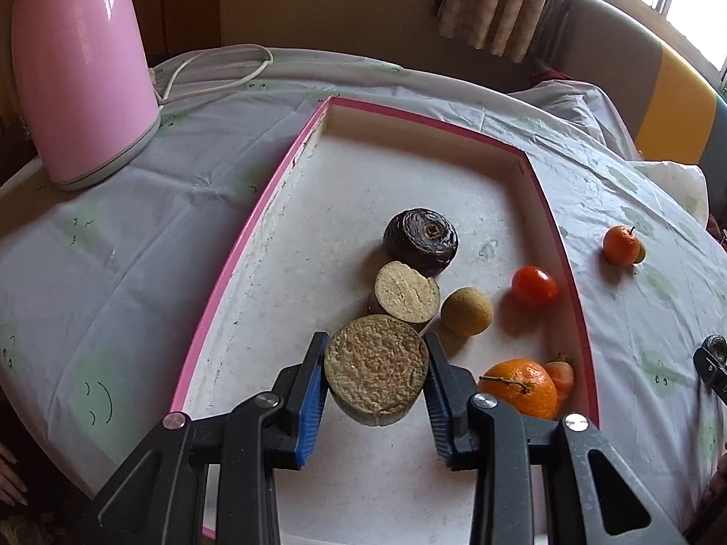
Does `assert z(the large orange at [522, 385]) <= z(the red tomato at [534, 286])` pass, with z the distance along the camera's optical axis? yes
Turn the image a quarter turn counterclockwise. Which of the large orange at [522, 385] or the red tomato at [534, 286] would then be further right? the large orange
